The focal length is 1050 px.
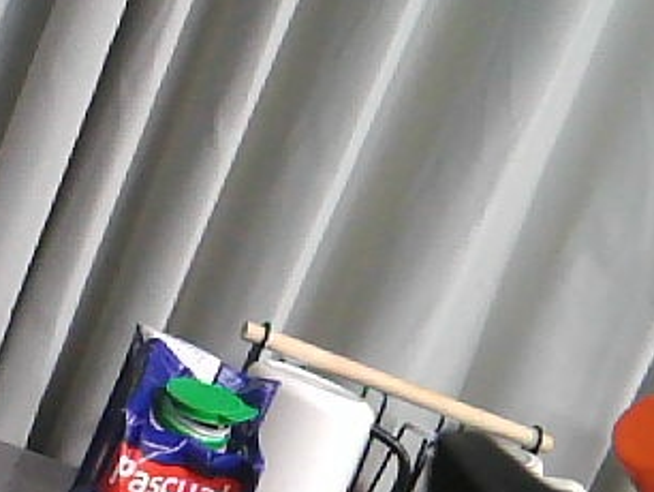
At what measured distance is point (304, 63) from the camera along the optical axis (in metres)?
0.820

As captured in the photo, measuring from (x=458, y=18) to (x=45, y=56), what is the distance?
328mm

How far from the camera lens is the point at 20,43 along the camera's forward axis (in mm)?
788

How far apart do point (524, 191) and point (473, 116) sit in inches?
3.04

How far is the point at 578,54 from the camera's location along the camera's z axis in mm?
849

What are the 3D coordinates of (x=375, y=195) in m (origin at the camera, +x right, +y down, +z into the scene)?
(0.039, -0.041, 0.865)

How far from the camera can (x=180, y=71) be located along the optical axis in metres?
0.806

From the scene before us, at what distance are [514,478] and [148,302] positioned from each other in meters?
0.716

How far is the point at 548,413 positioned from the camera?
0.885 m

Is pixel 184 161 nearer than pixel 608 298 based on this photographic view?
Yes

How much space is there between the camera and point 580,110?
2.856 ft

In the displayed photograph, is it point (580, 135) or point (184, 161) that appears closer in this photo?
point (184, 161)

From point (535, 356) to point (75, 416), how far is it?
0.376 m

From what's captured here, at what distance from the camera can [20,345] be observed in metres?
0.794

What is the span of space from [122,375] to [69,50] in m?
0.402

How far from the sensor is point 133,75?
2.539ft

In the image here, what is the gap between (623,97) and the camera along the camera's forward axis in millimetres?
866

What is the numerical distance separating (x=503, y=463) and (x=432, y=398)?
65.4 centimetres

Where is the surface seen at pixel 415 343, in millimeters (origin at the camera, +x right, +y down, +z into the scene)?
(70, 77, 846)

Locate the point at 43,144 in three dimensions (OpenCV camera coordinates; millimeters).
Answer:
(-210, -76, 761)
